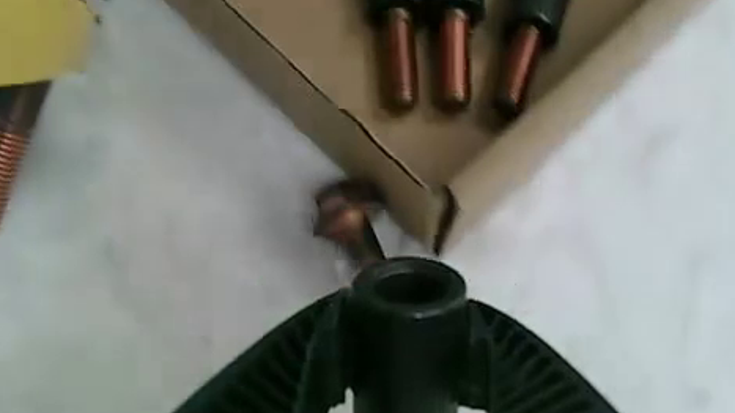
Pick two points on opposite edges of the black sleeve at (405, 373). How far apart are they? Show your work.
True size ≈ 1.8 cm
Opposite edges: (356, 373), (463, 373)
Size in pixels = 463 − 356 = 107 px
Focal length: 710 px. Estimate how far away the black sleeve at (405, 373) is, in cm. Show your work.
Depth = focal length × true size / size in pixels = 710 × 1.8 / 107 = 11.9 cm
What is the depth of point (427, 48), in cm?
22.6
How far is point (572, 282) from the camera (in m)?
0.199
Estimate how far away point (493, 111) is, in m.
0.217
